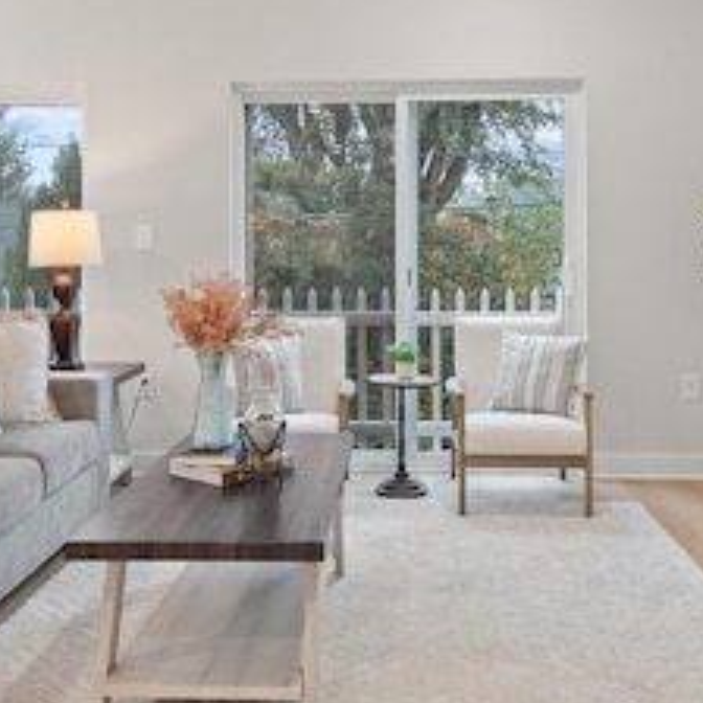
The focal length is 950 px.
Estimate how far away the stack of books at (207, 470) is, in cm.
285.4
